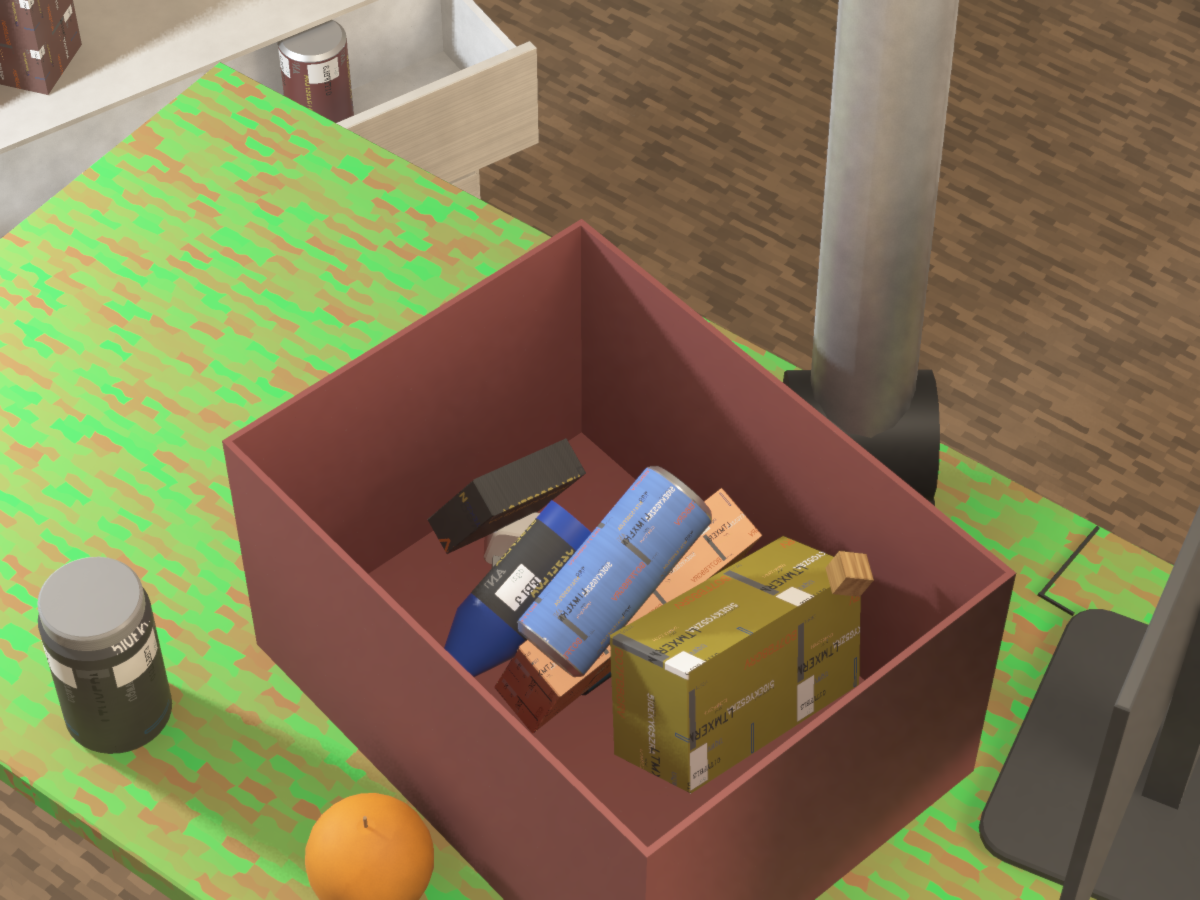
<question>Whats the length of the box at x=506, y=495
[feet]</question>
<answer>approx. 0.4 ft</answer>
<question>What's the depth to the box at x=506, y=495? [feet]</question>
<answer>approx. 5.5 ft</answer>
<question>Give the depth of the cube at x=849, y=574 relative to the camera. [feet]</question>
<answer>approx. 5.2 ft</answer>
